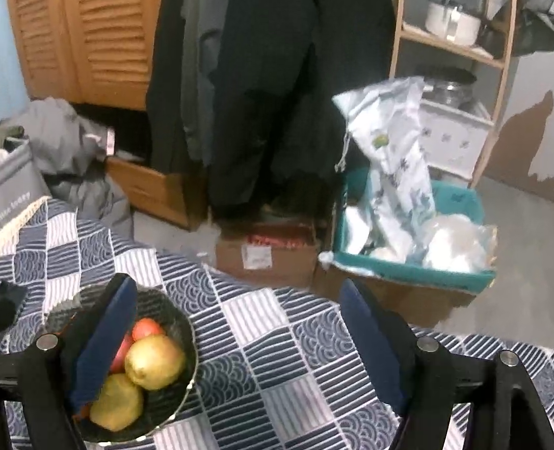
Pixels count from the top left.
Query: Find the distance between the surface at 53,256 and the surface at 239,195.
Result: 41.0cm.
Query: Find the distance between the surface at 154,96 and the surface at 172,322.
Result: 49.9cm.
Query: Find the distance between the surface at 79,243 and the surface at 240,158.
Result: 35.7cm.
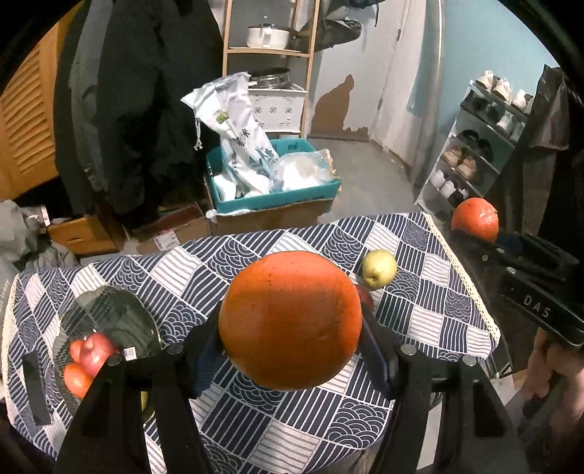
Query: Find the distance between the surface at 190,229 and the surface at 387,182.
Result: 127.0cm.
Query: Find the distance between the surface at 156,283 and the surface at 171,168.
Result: 38.8cm.
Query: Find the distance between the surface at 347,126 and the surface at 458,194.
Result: 110.2cm.
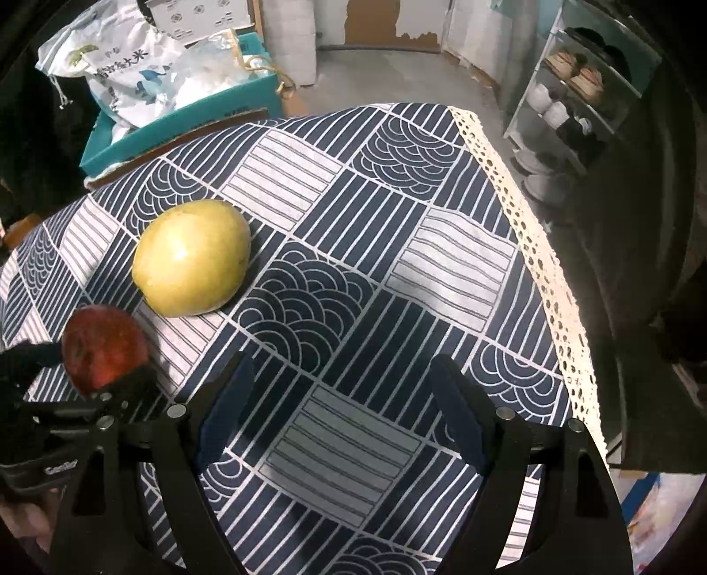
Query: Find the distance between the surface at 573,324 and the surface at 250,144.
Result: 28.7cm.
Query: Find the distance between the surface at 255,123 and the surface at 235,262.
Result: 15.2cm.
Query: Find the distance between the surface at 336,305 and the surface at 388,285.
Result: 3.6cm.
